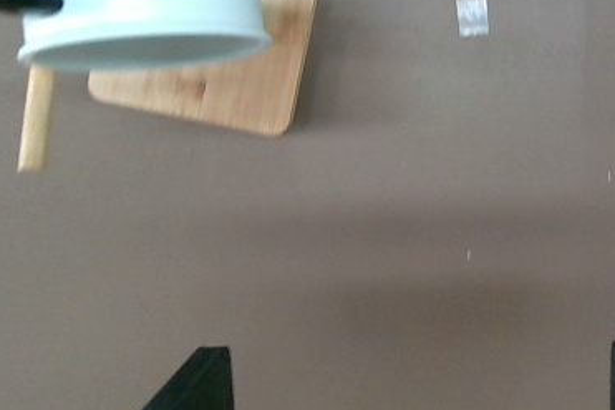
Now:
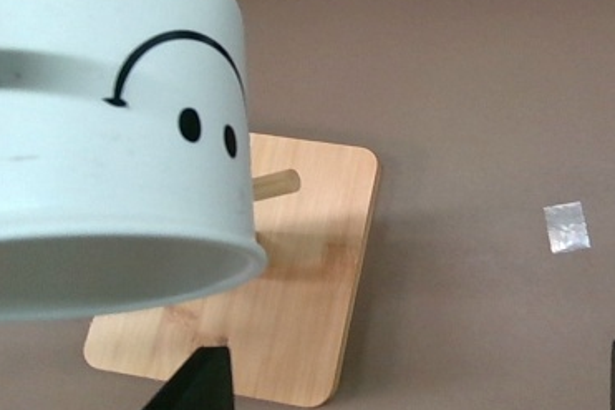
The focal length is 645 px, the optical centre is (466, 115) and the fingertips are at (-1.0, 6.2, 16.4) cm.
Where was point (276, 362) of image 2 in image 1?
[245, 102]
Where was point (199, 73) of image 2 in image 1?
out of view
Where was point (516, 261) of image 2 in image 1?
[431, 38]
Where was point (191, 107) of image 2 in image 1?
out of view
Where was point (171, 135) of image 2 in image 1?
out of view
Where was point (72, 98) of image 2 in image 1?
out of view
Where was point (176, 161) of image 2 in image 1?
out of view
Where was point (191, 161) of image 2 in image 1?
out of view
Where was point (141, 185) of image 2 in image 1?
[207, 3]
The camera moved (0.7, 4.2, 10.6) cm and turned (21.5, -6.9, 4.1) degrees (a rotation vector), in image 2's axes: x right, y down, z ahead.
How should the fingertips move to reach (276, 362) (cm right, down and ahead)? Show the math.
Match in image 1: (245, 102)
Lens distortion: small
Without the rotation = (245, 102) rotated by (-21.5, 6.9, -4.1) degrees = (326, 364)
Shift in x = 326 - 276 = 50 px
Pixels from centre = 326 - 466 = -140 px
Depth = (focal length * move right - pixels from centre * move ahead) / shift = (645 * 0.7 - (-140) * 10.6) / 50 = (451.5 - (-1484)) / 50 = 1935.5 / 50 = 38.7 cm
Right of the camera: about -11.5 cm
Down from the camera: about 14.9 cm
From the fingertips = (right, down, depth) - fingertips = (-11.5, 14.9, 38.7) - (-1.0, 6.2, 16.4) = (-10.5, 8.7, 22.3) cm
Would closing now pinch that exact spot? no
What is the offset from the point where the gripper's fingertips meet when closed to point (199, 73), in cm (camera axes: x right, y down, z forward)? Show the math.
Match in image 1: out of view, so can't triangulate
Depth by eye: about 17.0 cm
Right of the camera = (x - centre x) * depth / focal length = (199 - 466) * 17.0 / 645 = -7.0 cm
Down from the camera = (y - centre y) * depth / focal length = (73 - 115) * 17.0 / 645 = -1.1 cm
From the fingertips = (right, down, depth) - fingertips = (-7.0, -1.1, 17.0) - (-1.0, 6.2, 16.4) = (-6.0, -7.3, 0.6) cm
Would closing now pinch that exact spot? no
